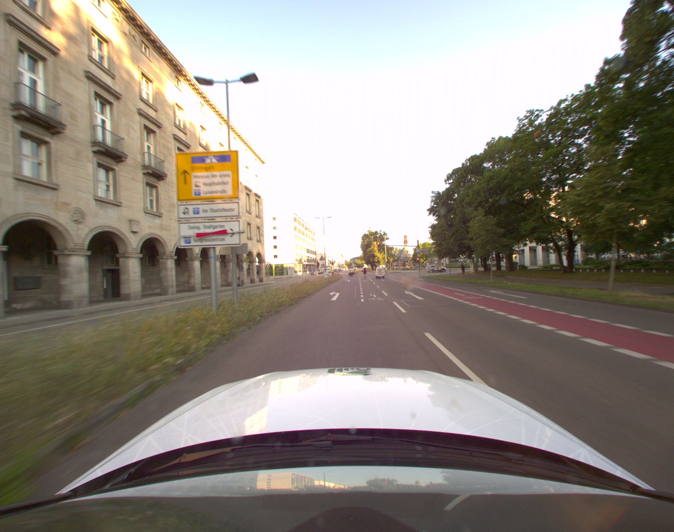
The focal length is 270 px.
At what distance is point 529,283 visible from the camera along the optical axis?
18980mm

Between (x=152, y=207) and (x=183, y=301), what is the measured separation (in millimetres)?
8785

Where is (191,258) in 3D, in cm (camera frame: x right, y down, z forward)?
(-1386, -72, 2593)

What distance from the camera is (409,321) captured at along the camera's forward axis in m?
7.58

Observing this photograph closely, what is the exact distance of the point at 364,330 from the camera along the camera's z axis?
6.67 metres

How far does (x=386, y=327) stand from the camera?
22.7 ft

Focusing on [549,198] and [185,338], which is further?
[549,198]

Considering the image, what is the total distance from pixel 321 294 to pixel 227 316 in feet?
32.5

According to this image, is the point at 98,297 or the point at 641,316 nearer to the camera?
the point at 641,316

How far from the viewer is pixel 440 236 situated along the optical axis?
32.2m

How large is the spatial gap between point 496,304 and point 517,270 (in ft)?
85.7

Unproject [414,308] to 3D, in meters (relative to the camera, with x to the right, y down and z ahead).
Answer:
(2.93, 1.58, 9.90)

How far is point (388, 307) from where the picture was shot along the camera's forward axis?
10.2m

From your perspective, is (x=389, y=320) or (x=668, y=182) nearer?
(x=389, y=320)

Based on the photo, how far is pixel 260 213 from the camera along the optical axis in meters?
43.6

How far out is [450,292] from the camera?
51.7 ft

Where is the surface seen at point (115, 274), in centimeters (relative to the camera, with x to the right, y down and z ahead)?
(-1756, 69, 2178)

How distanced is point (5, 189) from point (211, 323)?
14.6m

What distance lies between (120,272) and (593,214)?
27.5 meters

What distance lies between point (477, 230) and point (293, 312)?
18619 mm

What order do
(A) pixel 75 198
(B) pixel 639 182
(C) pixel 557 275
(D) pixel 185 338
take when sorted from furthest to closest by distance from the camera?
(C) pixel 557 275
(A) pixel 75 198
(B) pixel 639 182
(D) pixel 185 338

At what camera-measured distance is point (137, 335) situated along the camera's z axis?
4.91m

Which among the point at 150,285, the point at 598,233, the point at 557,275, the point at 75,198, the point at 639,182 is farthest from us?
the point at 150,285
